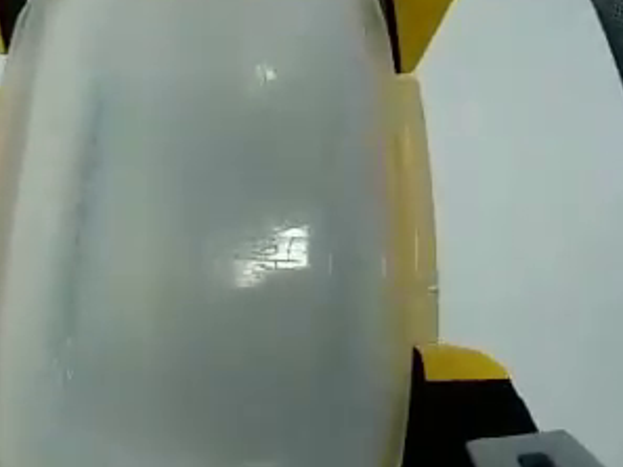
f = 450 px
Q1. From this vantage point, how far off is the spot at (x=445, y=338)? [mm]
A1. It's roughly 170 mm from the lens.

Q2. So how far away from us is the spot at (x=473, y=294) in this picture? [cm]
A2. It's roughly 17.3 cm from the lens.

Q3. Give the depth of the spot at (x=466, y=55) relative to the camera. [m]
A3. It's roughly 0.191 m from the lens.

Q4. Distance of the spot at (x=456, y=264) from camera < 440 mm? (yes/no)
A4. Yes

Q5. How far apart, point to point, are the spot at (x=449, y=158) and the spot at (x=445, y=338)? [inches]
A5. I'd say 2.9 in.

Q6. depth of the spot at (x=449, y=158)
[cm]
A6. About 18.2 cm.

